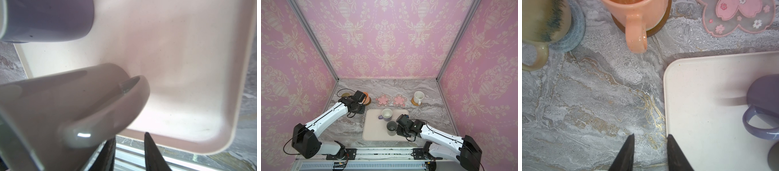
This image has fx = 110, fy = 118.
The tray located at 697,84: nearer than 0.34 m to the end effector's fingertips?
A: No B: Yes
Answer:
B
